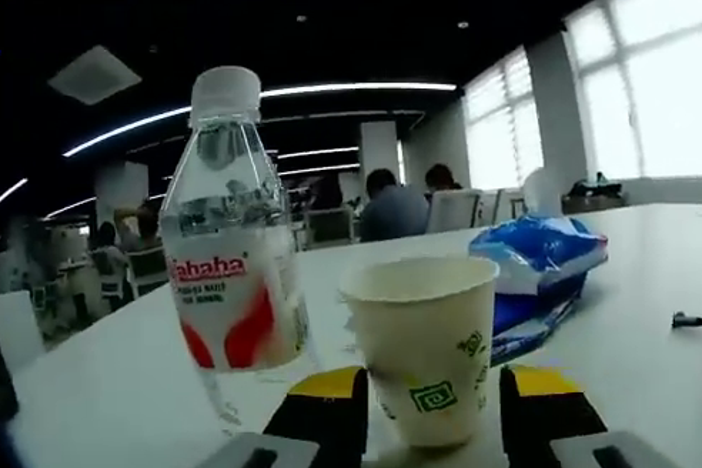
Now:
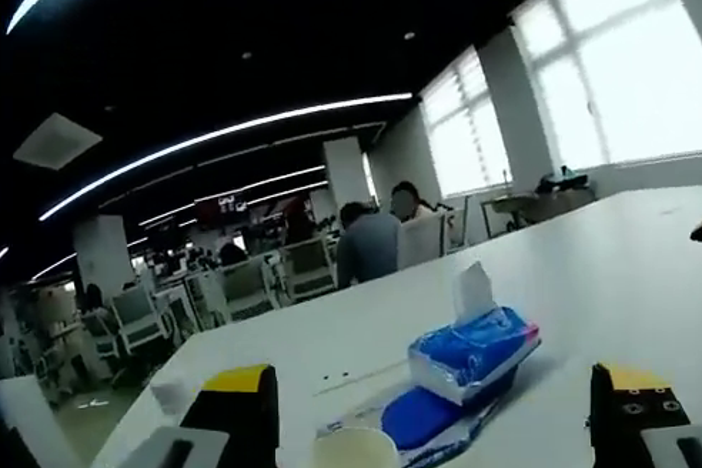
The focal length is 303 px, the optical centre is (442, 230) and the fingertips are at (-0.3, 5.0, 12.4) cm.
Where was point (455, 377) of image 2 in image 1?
[530, 263]
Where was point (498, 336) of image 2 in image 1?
[572, 231]
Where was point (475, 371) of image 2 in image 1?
[552, 258]
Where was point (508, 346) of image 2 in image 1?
[581, 242]
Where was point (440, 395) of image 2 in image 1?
[509, 293]
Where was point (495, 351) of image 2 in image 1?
[569, 242]
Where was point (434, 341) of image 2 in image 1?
[505, 228]
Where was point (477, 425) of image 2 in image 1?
[553, 320]
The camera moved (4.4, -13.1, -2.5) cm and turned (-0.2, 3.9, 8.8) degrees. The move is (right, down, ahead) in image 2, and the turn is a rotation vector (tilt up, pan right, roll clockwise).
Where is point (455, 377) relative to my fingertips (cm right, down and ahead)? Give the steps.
Match in image 1: (530, 263)
Lens distortion: too large to triangulate
Depth by eye ≈ 28.4 cm
Right of the camera ≈ 1.4 cm
Down from the camera ≈ 15.1 cm
From the fingertips = (right, down, depth) − fingertips = (1.4, 15.1, 28.4) − (-0.3, 5.0, 12.4) = (1.7, 10.1, 16.0) cm
Between the fingers? no
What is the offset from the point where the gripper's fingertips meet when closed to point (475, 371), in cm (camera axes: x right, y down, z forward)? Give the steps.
Match in image 1: (552, 258)
Lens distortion: too large to triangulate
Depth by eye ≈ 28.1 cm
Right of the camera ≈ 3.4 cm
Down from the camera ≈ 14.3 cm
From the fingertips = (right, down, depth) − fingertips = (3.4, 14.3, 28.1) − (-0.3, 5.0, 12.4) = (3.7, 9.3, 15.7) cm
Between the fingers? no
